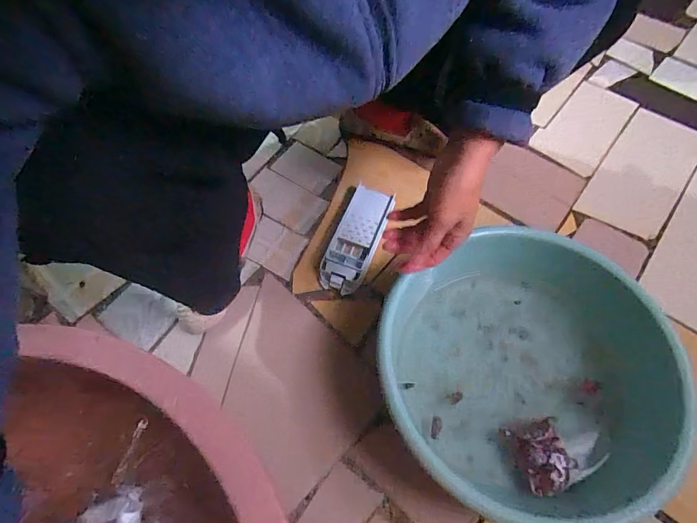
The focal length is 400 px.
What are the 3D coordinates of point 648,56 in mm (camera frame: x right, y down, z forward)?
(631, -431, 842)

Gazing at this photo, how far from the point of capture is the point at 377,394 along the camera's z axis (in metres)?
0.528

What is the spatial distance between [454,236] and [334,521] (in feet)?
1.171

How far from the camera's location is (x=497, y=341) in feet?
1.796

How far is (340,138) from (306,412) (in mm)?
471

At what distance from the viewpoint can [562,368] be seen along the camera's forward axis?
0.518 meters

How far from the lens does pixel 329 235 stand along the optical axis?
0.646 meters

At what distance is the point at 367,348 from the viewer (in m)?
0.558

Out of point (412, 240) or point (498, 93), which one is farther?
point (412, 240)

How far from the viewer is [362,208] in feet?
2.134

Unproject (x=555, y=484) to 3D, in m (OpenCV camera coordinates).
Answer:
(0.225, 0.241, 0.434)

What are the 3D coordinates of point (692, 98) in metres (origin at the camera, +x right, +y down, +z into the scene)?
(0.687, -0.325, 0.800)

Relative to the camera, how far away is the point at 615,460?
42.1 cm

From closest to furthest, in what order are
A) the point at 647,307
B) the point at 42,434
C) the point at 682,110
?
1. the point at 42,434
2. the point at 647,307
3. the point at 682,110

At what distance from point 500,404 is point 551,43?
0.404 meters

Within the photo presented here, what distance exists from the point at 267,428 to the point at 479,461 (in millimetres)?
264

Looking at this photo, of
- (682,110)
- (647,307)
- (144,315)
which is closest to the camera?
(647,307)

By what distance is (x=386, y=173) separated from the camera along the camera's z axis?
26.54 inches

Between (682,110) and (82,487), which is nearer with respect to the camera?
(82,487)

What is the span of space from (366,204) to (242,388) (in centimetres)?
33.6

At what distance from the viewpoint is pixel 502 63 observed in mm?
354

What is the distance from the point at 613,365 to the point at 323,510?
388 millimetres

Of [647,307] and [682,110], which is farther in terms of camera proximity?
[682,110]
